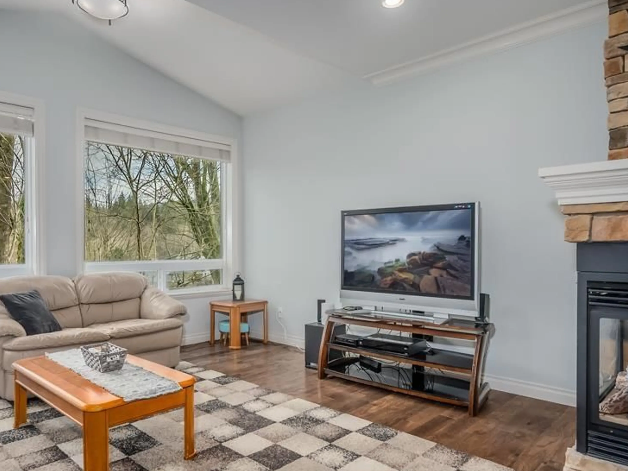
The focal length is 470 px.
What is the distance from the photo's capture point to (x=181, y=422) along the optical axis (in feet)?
9.36

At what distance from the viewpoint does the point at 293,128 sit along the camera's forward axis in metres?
5.18

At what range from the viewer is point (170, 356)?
13.2ft

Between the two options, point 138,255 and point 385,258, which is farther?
point 138,255

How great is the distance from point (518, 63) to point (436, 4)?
36.9 inches

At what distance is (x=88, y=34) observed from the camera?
442 centimetres

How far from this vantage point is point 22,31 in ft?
13.1

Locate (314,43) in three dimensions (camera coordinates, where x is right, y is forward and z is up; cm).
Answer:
(-1, 351, 141)

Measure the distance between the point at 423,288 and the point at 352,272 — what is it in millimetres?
680

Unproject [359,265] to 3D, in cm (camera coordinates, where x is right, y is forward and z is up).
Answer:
(38, 402, -26)

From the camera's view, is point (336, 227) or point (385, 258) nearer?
point (385, 258)

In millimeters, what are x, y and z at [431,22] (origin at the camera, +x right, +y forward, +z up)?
(787, 3289, 1444)

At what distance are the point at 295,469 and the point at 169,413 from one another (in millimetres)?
1108

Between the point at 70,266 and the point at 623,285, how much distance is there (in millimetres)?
4257

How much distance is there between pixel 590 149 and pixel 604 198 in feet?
4.07

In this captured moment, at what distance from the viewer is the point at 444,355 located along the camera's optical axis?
3.56 metres

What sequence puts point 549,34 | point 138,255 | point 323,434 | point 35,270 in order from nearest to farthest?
point 323,434 → point 549,34 → point 35,270 → point 138,255

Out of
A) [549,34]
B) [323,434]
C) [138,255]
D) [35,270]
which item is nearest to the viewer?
[323,434]

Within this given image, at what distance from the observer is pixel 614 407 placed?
7.38 feet

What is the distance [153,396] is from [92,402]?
10.8 inches

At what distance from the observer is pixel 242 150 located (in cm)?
580

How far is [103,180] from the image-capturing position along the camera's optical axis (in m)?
4.70
